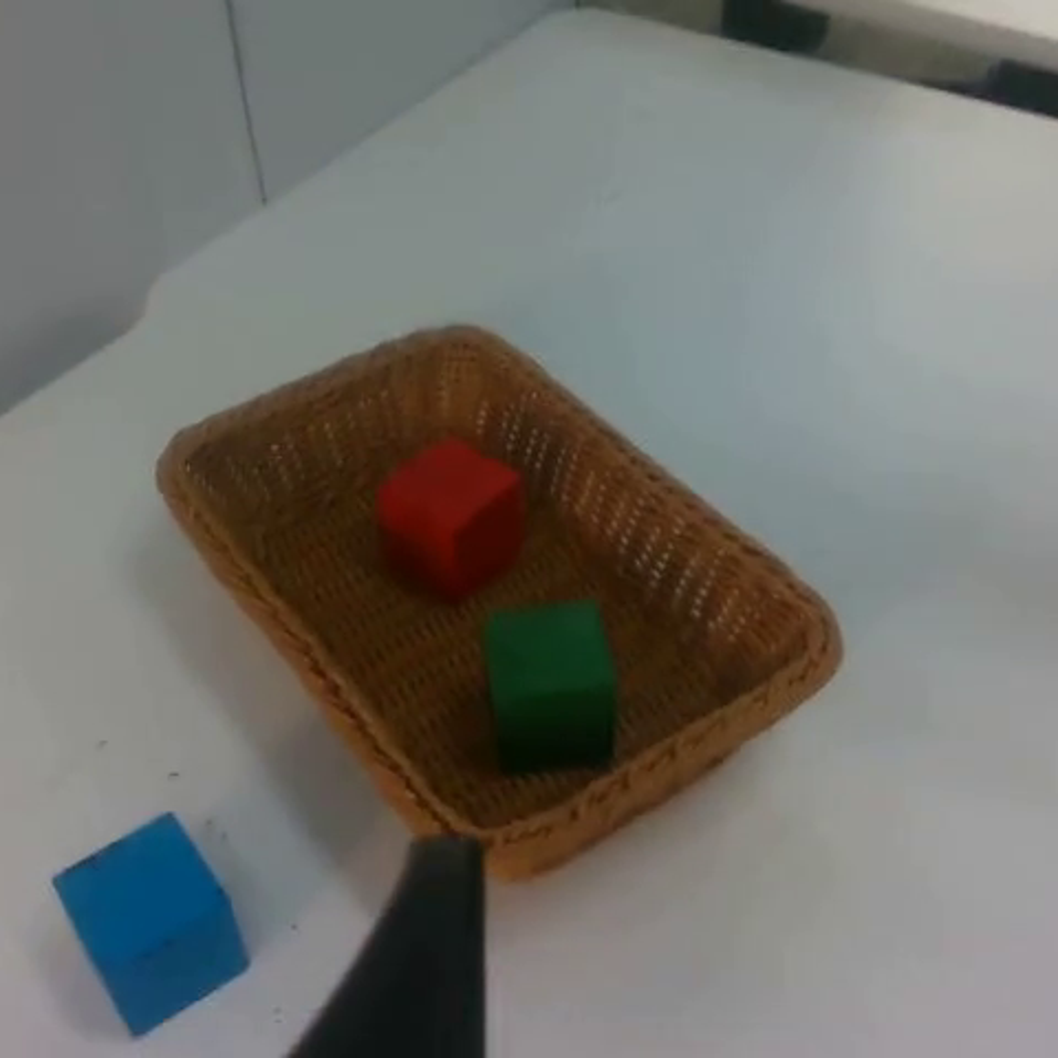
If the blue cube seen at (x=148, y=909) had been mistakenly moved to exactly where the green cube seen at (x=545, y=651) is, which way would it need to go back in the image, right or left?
Left
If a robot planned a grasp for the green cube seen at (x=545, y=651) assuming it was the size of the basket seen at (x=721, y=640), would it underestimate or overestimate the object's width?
Overestimate
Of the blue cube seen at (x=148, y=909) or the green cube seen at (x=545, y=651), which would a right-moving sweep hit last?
The green cube
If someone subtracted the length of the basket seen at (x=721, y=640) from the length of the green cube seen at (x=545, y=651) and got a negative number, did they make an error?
No
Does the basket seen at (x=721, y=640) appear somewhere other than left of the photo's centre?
Yes
